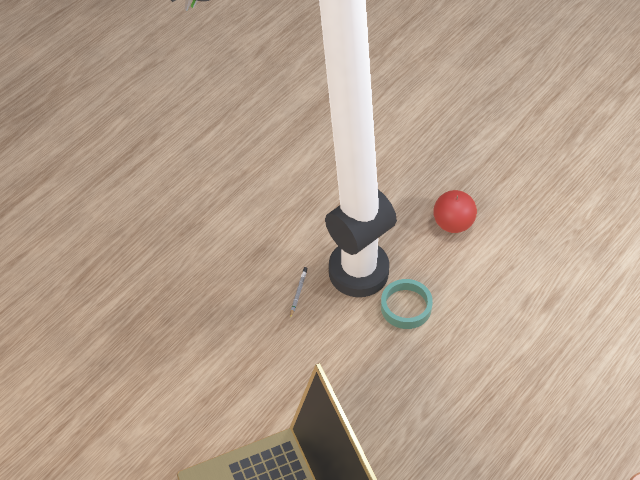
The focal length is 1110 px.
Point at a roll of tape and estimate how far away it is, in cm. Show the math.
Position in the image: (411, 287)
Endpoints: (381, 304), (431, 304)
Size in pixels = 431 - 381 = 50 px
True size ≈ 9.2 cm
Depth = focal length × true size / size in pixels = 1110 × 9.2 / 50 = 204.2 cm
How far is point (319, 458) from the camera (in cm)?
179.6
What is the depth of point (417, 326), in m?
2.016
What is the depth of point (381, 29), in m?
2.474
